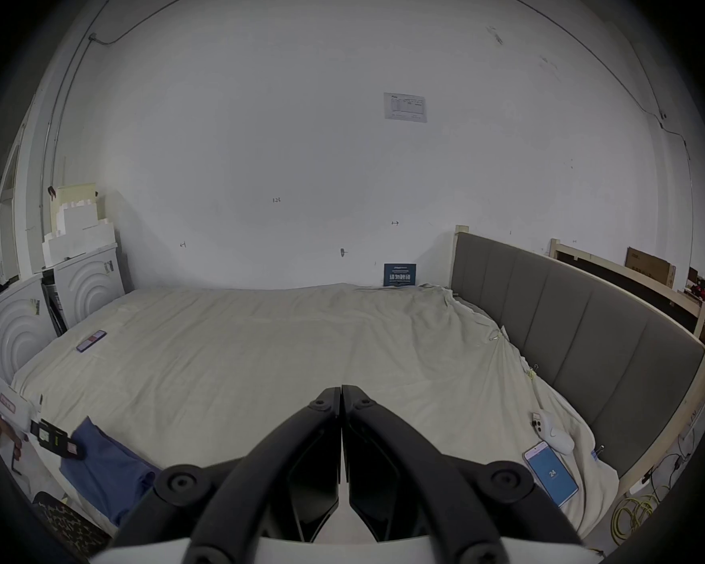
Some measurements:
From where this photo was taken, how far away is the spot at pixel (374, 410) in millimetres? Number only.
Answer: 78
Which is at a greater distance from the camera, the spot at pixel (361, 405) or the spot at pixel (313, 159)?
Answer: spot at pixel (313, 159)
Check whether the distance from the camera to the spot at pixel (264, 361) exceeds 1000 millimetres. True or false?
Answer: False.
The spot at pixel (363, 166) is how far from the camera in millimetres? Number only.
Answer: 1057
